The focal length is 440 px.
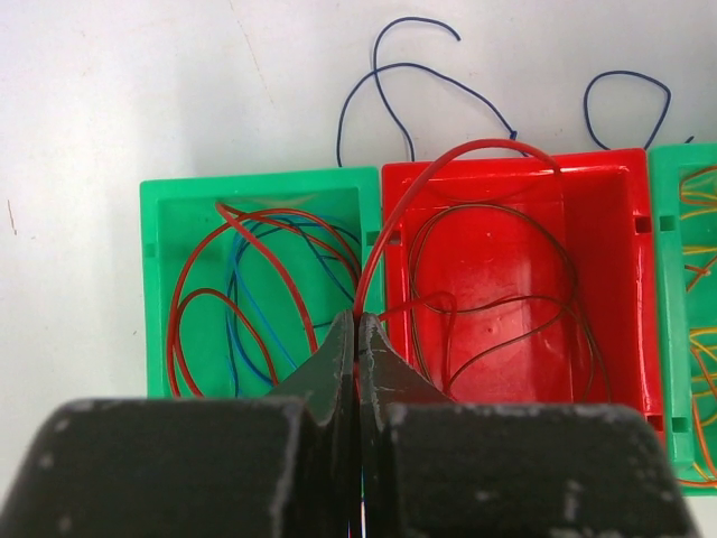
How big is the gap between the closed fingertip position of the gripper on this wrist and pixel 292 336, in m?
0.15

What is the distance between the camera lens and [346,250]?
27.7 cm

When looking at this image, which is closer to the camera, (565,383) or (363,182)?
(363,182)

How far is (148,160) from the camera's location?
30.3 cm

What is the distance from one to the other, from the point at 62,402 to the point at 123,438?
0.34m

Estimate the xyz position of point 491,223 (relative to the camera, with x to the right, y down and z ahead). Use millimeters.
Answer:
(81, -31, 276)

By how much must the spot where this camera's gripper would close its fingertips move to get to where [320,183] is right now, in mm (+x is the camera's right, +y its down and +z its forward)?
(-18, -61, 62)

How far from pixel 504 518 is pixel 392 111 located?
0.28 m

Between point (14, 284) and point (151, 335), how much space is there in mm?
174

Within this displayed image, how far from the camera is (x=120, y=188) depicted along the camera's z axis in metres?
0.30

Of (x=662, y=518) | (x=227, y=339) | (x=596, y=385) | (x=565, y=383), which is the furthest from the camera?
(x=227, y=339)

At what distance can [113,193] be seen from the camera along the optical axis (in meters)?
0.30

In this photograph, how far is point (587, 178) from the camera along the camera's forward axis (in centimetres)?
20.6

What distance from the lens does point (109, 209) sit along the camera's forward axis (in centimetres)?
30.5

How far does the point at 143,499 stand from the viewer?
0.03 meters

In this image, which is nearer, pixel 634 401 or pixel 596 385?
pixel 634 401

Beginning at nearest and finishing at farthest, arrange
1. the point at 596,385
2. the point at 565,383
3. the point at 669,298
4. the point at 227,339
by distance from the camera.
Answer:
the point at 669,298, the point at 596,385, the point at 565,383, the point at 227,339

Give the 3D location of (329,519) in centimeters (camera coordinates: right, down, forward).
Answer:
(-0.5, 3.6, 6.4)

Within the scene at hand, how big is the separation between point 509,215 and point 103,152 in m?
0.28

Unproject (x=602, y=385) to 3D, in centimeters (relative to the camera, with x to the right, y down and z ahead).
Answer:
(12.8, 6.0, 23.2)

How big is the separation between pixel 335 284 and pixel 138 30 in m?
0.23

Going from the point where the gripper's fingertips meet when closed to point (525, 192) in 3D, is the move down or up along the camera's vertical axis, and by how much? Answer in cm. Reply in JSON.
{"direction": "up", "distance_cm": 6.2}

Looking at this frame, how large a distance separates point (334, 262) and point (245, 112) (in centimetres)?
12.0

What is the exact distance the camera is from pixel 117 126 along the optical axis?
30.5 cm

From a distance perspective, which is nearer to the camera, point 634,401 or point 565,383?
point 634,401

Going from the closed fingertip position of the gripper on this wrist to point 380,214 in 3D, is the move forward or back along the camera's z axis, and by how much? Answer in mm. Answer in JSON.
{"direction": "forward", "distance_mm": 59}

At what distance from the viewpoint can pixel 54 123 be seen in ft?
1.02
